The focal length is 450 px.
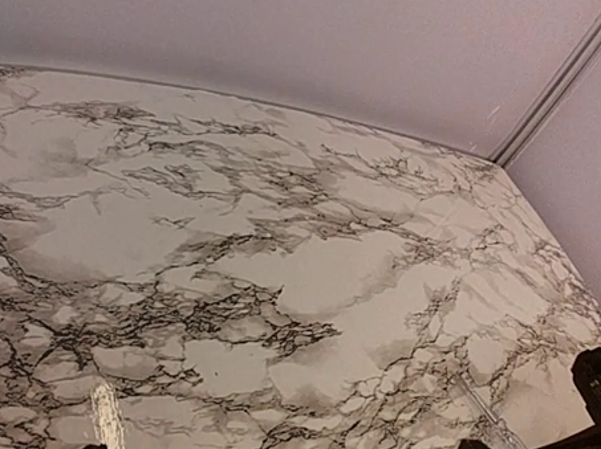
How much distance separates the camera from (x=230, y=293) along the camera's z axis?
319 millimetres

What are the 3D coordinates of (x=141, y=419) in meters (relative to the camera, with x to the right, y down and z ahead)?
(-0.089, 0.110, 0.226)

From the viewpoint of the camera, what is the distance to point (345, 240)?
0.42 m

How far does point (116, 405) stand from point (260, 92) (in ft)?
1.45

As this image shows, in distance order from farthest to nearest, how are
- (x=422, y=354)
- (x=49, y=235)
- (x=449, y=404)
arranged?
(x=422, y=354)
(x=449, y=404)
(x=49, y=235)

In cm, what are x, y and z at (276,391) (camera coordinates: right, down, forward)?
(-1.5, 10.9, 27.9)

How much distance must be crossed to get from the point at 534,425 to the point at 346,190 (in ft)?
1.04

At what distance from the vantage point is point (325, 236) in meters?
0.41

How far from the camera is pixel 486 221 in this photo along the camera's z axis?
610mm

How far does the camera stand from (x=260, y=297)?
33.0 centimetres

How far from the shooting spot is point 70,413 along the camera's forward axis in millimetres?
207

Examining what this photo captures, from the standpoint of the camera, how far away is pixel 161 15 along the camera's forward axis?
1.463 feet

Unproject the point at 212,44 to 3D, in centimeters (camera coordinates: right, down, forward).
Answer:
(-10.2, -21.5, 49.8)

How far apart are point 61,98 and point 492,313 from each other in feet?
1.65

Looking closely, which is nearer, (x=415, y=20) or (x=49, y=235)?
(x=49, y=235)

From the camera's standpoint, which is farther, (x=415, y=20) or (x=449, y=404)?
(x=415, y=20)

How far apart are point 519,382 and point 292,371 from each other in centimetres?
25.5

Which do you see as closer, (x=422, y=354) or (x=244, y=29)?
(x=422, y=354)

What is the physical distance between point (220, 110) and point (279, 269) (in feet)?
0.73

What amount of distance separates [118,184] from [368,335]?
0.24 meters

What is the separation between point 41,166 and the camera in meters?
0.32

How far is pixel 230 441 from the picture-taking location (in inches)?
9.45

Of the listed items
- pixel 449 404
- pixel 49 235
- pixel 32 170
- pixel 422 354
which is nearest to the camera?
pixel 49 235
